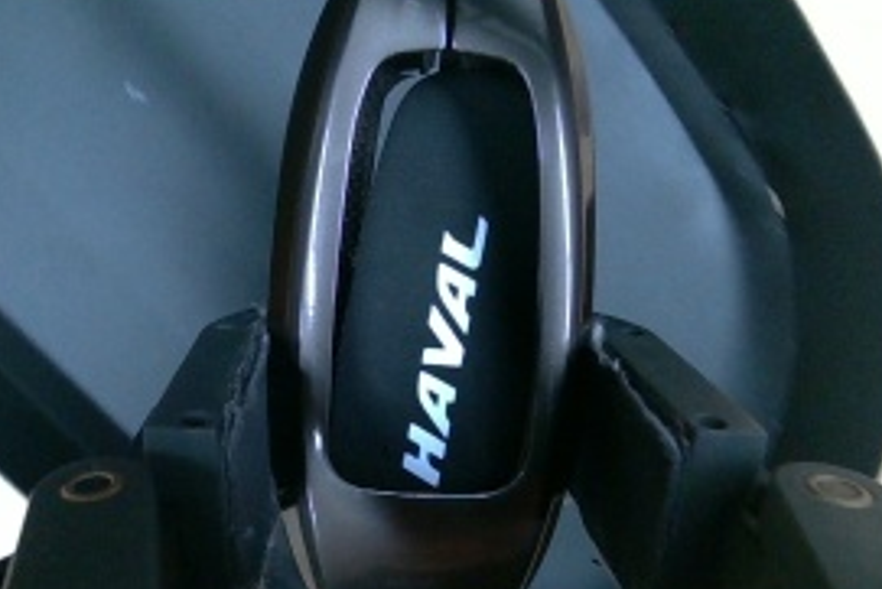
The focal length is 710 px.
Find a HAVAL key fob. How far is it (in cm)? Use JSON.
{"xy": [427, 314], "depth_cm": 8.1}
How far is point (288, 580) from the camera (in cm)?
15.8
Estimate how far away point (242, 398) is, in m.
0.075
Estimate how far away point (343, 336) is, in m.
0.081
